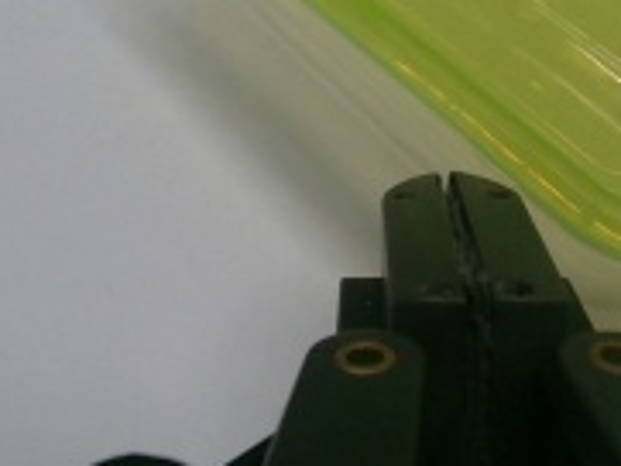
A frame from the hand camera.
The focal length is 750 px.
Prompt: Check whether the distance from the camera to the surface at (286, 207) exceeds 10 in.
[1] No
[2] Yes
Response: [1]

Prompt: distance from camera to the surface at (152, 231)?
[1] 6.5 in
[2] 12.7 in
Response: [1]

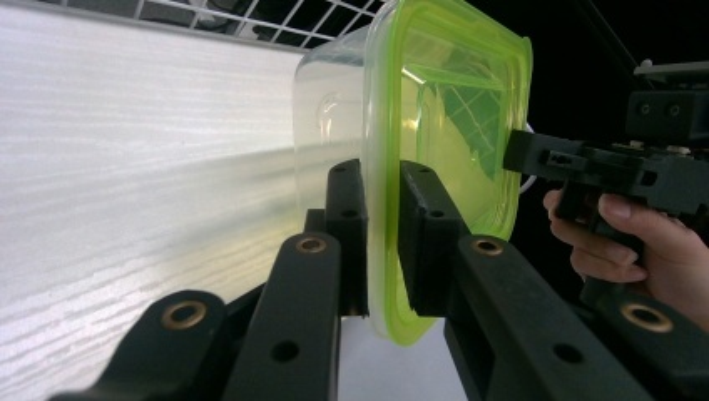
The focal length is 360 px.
Prompt: Check whether the distance from the camera to the surface at (654, 194) exceeds 3 in.
[1] No
[2] Yes
Response: [2]

Prompt: distance from camera to the surface at (617, 159)?
[1] 3.8 in
[2] 8.2 in
Response: [2]

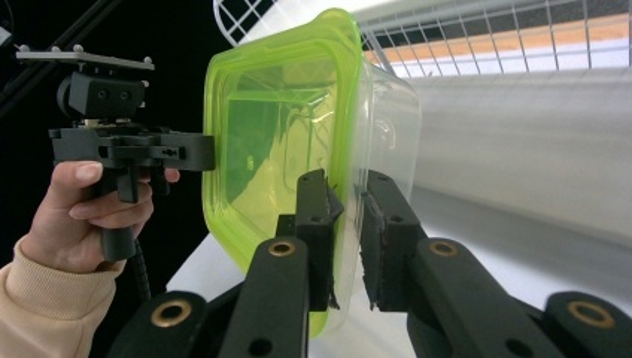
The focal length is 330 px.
Prompt: Check whether the distance from the camera to the surface at (453, 148) exceeds 8.9 in.
[1] No
[2] Yes
Response: [2]

Prompt: distance from camera to the surface at (540, 58)?
[1] 12.9 in
[2] 50.9 in
[3] 25.6 in
Response: [1]

